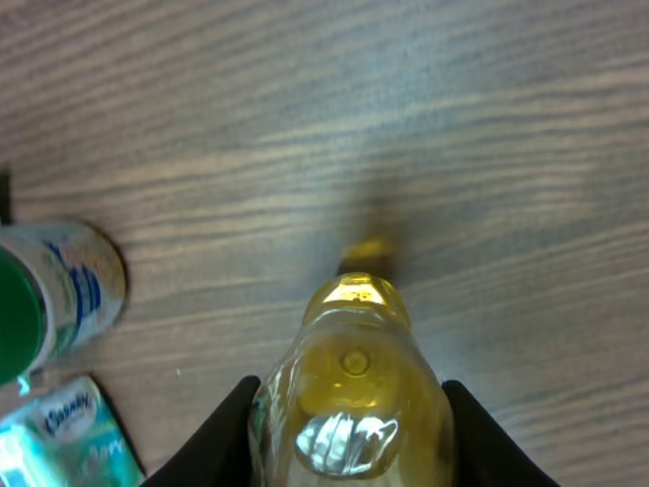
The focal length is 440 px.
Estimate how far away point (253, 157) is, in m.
0.226
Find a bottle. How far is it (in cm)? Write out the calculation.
Position in the image: (31, 277)
Edge pixels: (21, 226), (33, 369)
Apparent size = sqrt((33 - 21)^2 + (369 - 226)^2) = 144 px
Actual size ≈ 6.3 cm
Depth = focal length * actual size / apparent size = 440 * 6.3 / 144 = 19.2 cm
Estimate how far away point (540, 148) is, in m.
0.216
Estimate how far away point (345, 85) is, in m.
0.217
